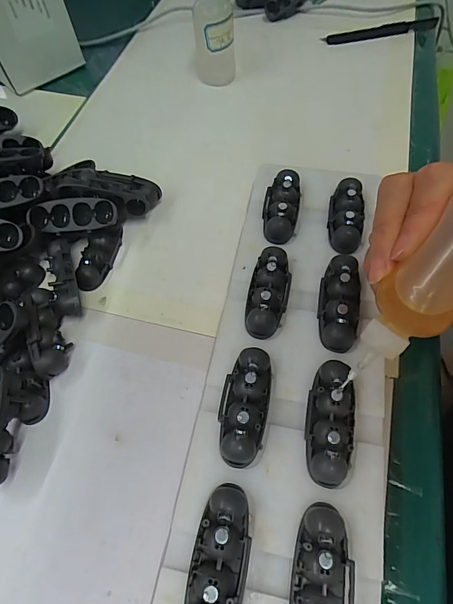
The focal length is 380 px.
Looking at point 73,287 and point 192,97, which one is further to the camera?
point 192,97

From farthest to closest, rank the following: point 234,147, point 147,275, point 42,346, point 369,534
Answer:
point 234,147 → point 147,275 → point 42,346 → point 369,534

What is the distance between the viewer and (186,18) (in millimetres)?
460

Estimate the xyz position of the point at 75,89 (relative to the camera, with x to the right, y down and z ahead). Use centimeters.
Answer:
(-16.2, -22.8, 41.2)

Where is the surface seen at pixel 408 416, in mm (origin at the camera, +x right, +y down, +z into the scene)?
(105, 66, 221)

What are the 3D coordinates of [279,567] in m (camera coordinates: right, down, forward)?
(0.024, 0.123, 0.177)

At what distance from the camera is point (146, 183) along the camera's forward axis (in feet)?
0.999

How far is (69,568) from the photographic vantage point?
195mm

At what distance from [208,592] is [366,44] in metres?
0.524

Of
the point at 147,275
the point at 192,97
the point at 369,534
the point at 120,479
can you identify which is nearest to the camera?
the point at 369,534

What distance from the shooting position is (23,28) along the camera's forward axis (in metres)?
0.374

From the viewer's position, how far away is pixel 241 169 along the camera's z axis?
1.108 ft

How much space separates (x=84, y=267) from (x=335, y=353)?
0.181 meters

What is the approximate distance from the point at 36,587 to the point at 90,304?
0.163 m

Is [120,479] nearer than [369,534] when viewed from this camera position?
No

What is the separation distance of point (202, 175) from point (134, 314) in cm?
14.5

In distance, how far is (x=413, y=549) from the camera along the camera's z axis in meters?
0.195

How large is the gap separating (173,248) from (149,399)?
11.7cm

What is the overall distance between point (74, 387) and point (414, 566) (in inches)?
8.39

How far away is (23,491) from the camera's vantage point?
212 mm

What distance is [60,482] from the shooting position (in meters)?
0.215

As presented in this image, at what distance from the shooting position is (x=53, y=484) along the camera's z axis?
0.703 feet

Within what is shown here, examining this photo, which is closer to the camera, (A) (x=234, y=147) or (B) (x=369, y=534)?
(B) (x=369, y=534)
